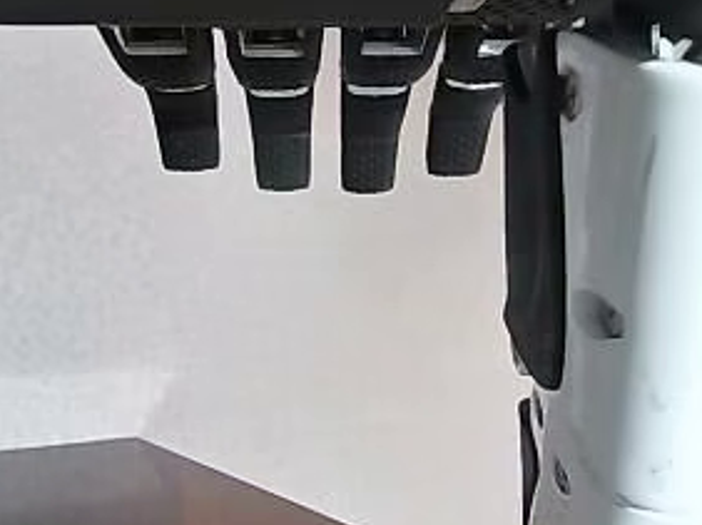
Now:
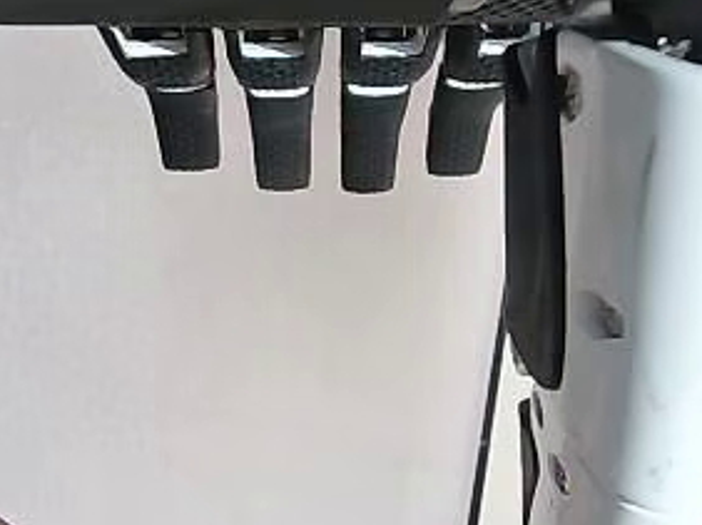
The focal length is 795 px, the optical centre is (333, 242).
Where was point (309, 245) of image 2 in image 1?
[473, 206]
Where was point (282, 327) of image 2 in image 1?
[466, 291]
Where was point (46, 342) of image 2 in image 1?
[262, 347]
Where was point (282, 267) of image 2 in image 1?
[452, 234]
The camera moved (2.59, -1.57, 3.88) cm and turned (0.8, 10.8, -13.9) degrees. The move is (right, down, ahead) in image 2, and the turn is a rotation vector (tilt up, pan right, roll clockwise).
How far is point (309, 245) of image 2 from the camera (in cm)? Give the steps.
Match in image 1: (473, 206)
Lens distortion: small
Without the rotation = (473, 206) rotated by (-0.8, -10.8, 13.9) degrees = (326, 234)
Parallax in x = 326 - 309 = 17 px
Pixels from centre = 326 - 333 = -7 px
Depth = (focal length * move right - pixels from centre * move ahead) / parallax = (795 * 2.59 - (-7) * 3.88) / 17 = (2059.05 - (-27.16)) / 17 = 2086.21 / 17 = 122.7 cm
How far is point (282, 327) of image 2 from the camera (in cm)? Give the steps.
Match in image 1: (466, 291)
Lens distortion: small
Without the rotation = (466, 291) rotated by (-0.8, -10.8, 13.9) degrees = (300, 314)
Parallax in x = 300 - 282 = 18 px
Pixels from centre = 300 - 333 = -33 px
Depth = (focal length * move right - pixels from centre * move ahead) / parallax = (795 * 2.59 - (-33) * 3.88) / 18 = (2059.05 - (-128.04)) / 18 = 2187.09 / 18 = 121.5 cm
